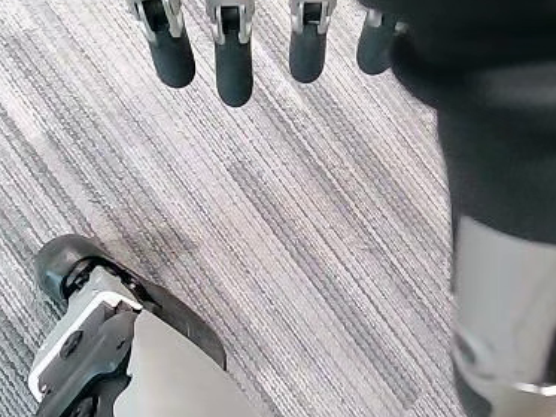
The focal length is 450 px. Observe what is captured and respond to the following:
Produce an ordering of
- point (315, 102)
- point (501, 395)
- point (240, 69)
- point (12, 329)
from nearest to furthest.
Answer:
1. point (501, 395)
2. point (240, 69)
3. point (12, 329)
4. point (315, 102)

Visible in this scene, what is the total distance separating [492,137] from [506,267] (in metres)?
0.025

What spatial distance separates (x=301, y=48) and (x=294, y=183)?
31.5 cm

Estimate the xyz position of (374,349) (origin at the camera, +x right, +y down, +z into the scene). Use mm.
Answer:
(97, 143, 477)

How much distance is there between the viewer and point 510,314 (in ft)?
0.271

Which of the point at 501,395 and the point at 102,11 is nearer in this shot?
the point at 501,395

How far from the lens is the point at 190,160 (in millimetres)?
458

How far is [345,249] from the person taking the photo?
485 mm

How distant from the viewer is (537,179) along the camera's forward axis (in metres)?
0.064

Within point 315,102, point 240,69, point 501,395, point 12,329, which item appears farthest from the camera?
point 315,102

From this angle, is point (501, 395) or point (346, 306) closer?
point (501, 395)

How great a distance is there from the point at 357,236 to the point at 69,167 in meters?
0.304

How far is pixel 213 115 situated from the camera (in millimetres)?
473

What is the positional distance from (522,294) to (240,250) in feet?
1.265

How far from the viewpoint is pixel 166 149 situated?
0.454 meters

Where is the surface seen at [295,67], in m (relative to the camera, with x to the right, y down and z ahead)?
(0.007, -0.057, 0.182)

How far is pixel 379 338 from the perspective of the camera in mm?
480

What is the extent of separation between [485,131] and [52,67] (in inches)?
18.42

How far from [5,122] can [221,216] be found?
0.230 meters

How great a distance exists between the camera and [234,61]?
155 millimetres

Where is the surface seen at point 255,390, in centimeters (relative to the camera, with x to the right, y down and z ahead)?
(-2.2, 17.4, 43.8)

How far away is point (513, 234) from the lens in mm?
72
